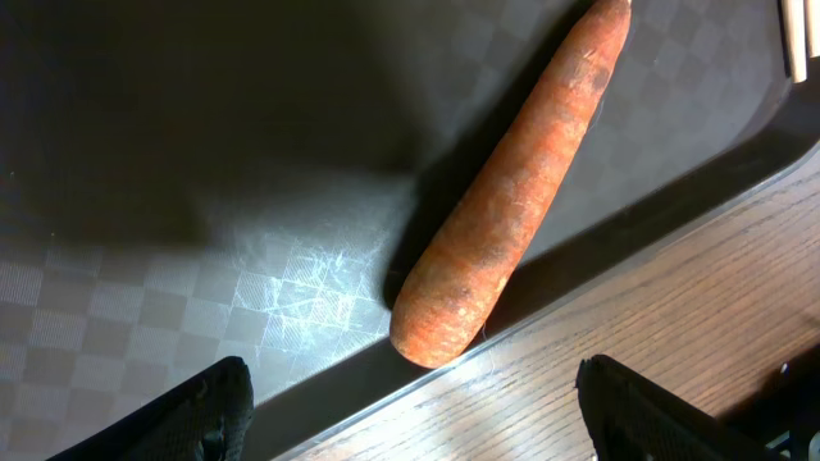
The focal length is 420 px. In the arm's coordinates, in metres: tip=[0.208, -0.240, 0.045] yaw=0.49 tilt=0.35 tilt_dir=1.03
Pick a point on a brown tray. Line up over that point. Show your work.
Brown tray: at (155, 168)
Where the gripper would land: (364, 288)
Error right in the image ≈ -0.057 m
Error up in the image ≈ 0.043 m
Image right, in the arm's axes = (cos(yaw), sin(yaw)) = (cos(0.49), sin(0.49)) = (0.882, 0.471)
Image up, in the arm's axes = (-sin(yaw), cos(yaw)) = (-0.471, 0.882)
Move = error right × image right + error up × image up = -0.057 × (0.882, 0.471) + 0.043 × (-0.471, 0.882) = (-0.071, 0.011) m
New position = tip + move = (0.208, -0.240) + (-0.071, 0.011) = (0.137, -0.229) m
Distance to move = √((-0.071)² + 0.011²) = 0.072 m
Lined up to begin with (within 0.02 m)? 0.072 ≥ 0.02, so no
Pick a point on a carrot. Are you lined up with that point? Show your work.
Carrot: at (513, 206)
Where the gripper would land: (364, 288)
Error right in the image ≈ 0.041 m
Error up in the image ≈ 0.032 m
Image right, in the arm's axes = (cos(yaw), sin(yaw)) = (cos(0.49), sin(0.49)) = (0.882, 0.471)
Image up, in the arm's axes = (-sin(yaw), cos(yaw)) = (-0.471, 0.882)
Move = error right × image right + error up × image up = 0.041 × (0.882, 0.471) + 0.032 × (-0.471, 0.882) = (0.021, 0.048) m
New position = tip + move = (0.208, -0.240) + (0.021, 0.048) = (0.229, -0.192) m
Distance to move = √(0.021² + 0.048²) = 0.052 m
Lined up (within 0.02 m)? 0.052 ≥ 0.02, so no
